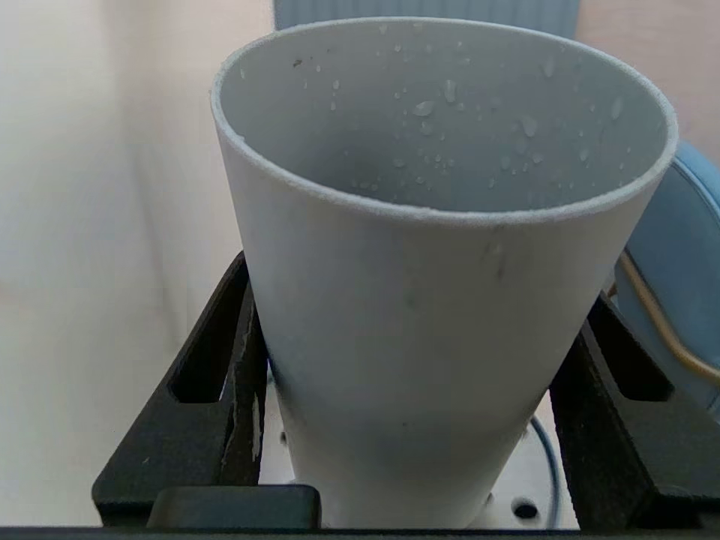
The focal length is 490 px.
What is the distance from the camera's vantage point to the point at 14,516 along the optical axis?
16.5 centimetres

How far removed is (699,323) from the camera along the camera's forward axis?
662mm

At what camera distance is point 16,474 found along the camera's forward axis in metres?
0.15

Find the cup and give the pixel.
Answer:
(430, 300)

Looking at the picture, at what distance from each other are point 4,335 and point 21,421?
0.105 ft

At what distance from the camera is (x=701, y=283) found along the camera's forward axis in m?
0.64

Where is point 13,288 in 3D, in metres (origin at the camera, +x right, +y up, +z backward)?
(-0.094, -0.005, -0.129)

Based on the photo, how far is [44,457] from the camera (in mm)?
154

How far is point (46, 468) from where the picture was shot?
0.510 feet

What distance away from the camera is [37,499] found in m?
0.16

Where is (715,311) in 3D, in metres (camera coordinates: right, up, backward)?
(0.462, -0.054, -0.626)

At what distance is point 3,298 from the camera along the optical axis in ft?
0.42
